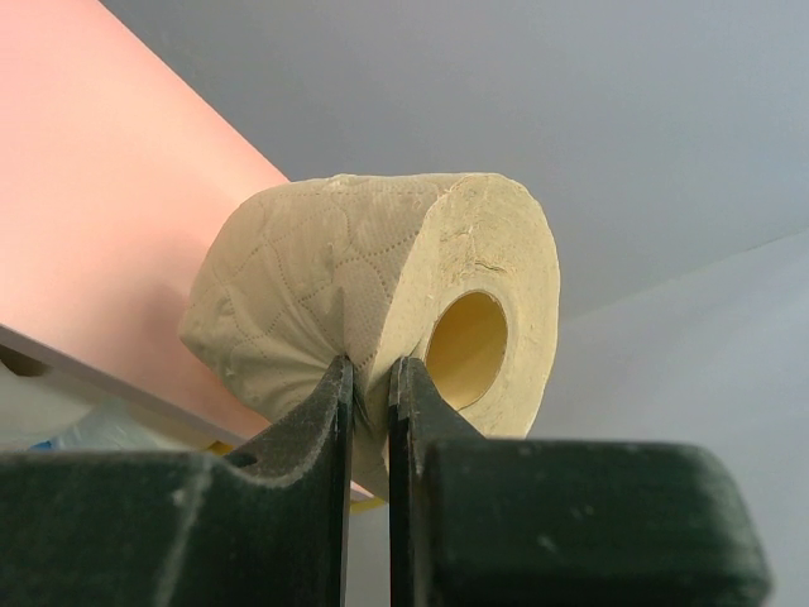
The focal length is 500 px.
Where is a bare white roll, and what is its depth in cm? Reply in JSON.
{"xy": [434, 268], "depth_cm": 14.0}
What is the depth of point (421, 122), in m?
0.555
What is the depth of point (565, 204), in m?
0.628
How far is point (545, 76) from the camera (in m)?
0.516
